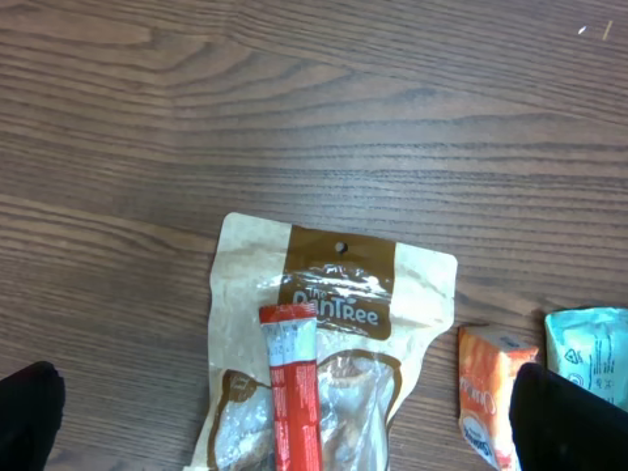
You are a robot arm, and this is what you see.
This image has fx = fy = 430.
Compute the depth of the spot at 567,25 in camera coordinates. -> Depth: 11.4 in.
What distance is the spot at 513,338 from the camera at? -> Estimated at 10.7 in.
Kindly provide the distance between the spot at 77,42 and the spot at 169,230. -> That's roughly 5.2 in.
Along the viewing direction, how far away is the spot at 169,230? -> Roughly 10.7 in.
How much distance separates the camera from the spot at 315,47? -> About 10.8 in.
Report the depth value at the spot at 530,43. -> The spot at 530,43 sits about 11.3 in away.
